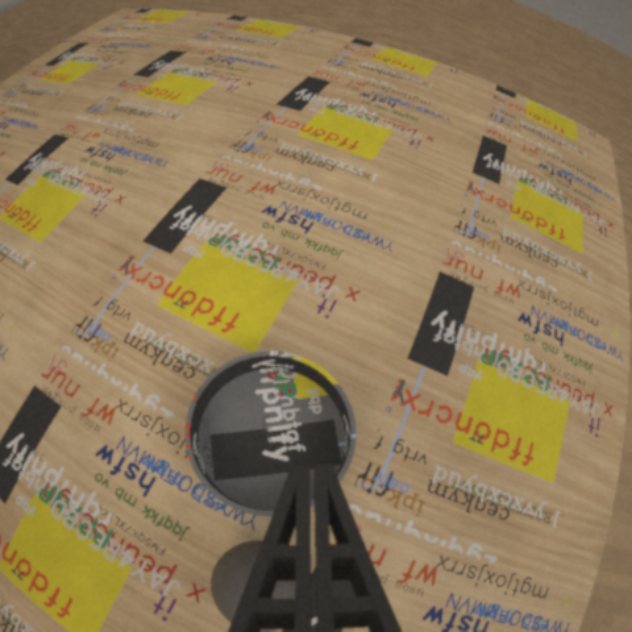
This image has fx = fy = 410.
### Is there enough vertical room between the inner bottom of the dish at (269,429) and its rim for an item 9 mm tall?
Yes.

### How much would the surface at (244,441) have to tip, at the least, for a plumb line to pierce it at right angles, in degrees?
0

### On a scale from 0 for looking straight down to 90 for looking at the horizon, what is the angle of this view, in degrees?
30

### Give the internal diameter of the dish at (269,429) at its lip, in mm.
77

